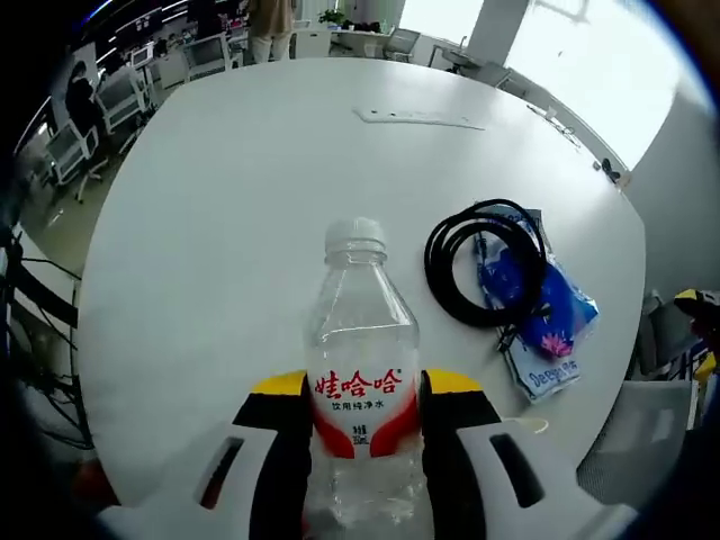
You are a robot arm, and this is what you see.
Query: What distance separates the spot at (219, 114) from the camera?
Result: 12.0 inches
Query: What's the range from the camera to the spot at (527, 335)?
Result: 6.8 inches
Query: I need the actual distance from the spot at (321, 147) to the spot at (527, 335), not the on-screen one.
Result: 12.2 inches
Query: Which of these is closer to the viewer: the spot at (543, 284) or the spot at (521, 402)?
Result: The spot at (521, 402)
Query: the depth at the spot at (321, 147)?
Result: 10.6 inches
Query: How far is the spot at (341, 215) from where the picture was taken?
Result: 8.6 inches
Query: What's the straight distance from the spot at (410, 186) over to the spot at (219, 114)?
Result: 14.8 inches
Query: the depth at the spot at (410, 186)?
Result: 10.1 inches
